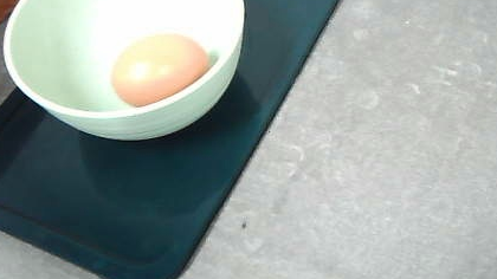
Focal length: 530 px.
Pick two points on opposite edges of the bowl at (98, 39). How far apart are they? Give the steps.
Real span ≈ 13.1 cm
Edges: (4, 39), (241, 39)
Span in pixels = 241 - 4 = 237 px
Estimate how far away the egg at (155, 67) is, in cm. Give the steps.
Real span ≈ 5.7 cm
Edges: (114, 88), (198, 46)
Span in pixels = sqrt((198 - 114)^2 + (88 - 46)^2) = 94 px
Distance = focal length * real span / span in pixels = 530 * 5.7 / 94 = 32.1 cm
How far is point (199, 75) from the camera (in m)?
0.32
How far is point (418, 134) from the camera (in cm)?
33.4
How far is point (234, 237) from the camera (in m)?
0.31
